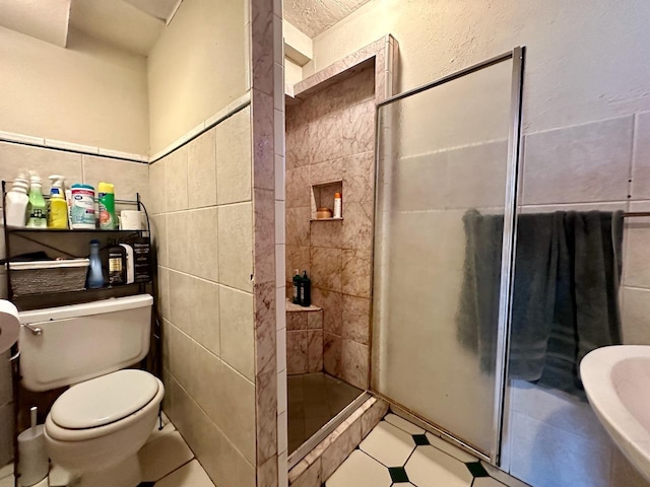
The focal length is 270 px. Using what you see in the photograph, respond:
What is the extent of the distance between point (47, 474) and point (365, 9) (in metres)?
2.71

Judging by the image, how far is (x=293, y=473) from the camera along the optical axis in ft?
3.38

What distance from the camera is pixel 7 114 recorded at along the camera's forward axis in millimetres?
1139

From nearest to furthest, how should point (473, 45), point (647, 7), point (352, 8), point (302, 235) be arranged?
point (647, 7) → point (473, 45) → point (352, 8) → point (302, 235)

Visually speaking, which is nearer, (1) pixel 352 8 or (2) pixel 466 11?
(2) pixel 466 11

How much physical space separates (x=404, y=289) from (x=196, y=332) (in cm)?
103

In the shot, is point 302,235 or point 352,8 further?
point 302,235

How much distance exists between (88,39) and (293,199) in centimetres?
140

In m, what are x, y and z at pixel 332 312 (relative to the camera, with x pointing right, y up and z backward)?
(0.05, -0.49, -1.88)

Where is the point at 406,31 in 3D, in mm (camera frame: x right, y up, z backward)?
(425, 1102, -1387)

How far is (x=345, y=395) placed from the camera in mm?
1652

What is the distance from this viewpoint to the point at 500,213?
108cm

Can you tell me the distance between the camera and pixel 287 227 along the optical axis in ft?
7.34

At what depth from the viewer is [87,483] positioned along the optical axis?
104cm

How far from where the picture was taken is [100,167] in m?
1.36

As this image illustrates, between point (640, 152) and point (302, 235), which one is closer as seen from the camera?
point (640, 152)

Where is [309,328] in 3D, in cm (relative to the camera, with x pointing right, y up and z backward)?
(-11, -61, -192)

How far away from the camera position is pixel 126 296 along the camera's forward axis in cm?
140

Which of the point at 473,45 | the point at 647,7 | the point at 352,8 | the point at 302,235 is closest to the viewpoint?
the point at 647,7

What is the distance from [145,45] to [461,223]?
1824 mm

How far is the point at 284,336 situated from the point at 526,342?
943 mm

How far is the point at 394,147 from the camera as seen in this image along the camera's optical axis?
144 cm

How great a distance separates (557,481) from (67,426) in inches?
70.2
